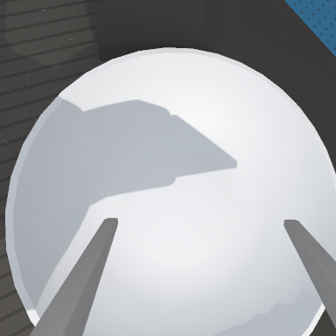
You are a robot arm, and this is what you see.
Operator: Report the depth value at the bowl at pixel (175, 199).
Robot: 16.6 cm
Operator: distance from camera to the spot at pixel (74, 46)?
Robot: 17.5 cm
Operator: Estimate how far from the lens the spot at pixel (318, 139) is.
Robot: 15.2 cm
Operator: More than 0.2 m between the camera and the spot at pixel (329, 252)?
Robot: nope
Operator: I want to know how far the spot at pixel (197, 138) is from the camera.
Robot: 17.6 cm
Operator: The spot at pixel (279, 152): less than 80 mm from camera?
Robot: nope
